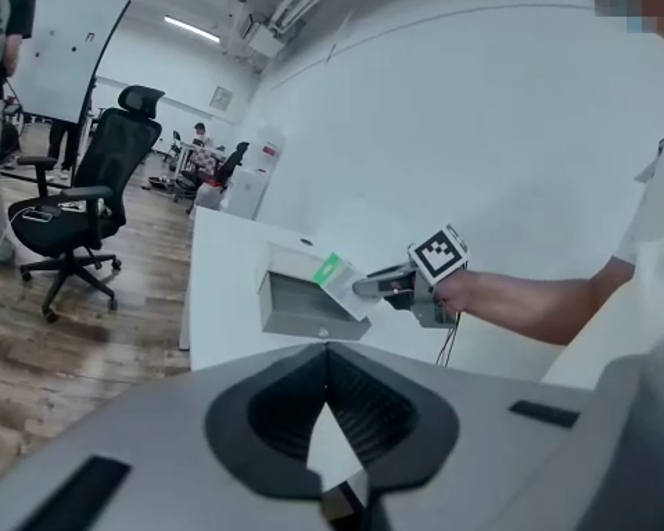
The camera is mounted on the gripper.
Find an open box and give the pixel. 302,301
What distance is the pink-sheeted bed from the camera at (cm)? not found
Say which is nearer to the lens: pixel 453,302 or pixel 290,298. pixel 453,302
